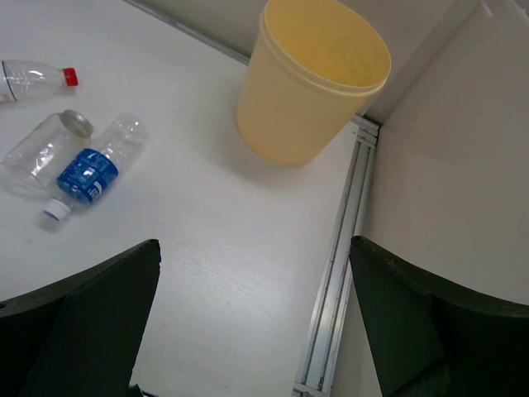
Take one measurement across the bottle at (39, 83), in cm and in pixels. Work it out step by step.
Real size ≈ 5.8 cm
Edges: (39, 63), (39, 97)
Size in the image = 97 − 63 = 34 px
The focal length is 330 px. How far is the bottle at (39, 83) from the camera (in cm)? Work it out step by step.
Depth = focal length × real size / size in the image = 330 × 5.8 / 34 = 56.3 cm
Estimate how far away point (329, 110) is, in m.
0.546
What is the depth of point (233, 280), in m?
0.549
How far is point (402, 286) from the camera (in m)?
0.090
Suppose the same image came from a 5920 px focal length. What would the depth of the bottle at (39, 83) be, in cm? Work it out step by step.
Depth = focal length × real size / size in the image = 5920 × 5.8 / 34 = 1009.9 cm
